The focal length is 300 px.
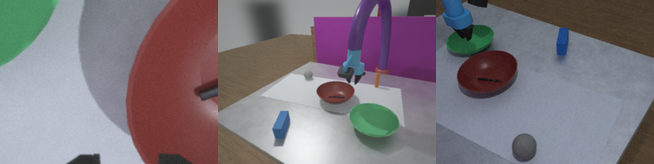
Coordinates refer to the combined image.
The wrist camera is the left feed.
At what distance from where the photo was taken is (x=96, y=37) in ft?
0.66

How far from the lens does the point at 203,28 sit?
188 mm

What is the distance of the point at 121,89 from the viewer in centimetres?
22.0

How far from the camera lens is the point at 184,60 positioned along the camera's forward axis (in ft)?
0.65

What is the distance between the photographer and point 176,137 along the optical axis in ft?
0.69

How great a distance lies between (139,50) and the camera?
0.487ft

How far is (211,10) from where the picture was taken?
7.01 inches

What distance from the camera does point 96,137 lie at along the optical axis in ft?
0.80
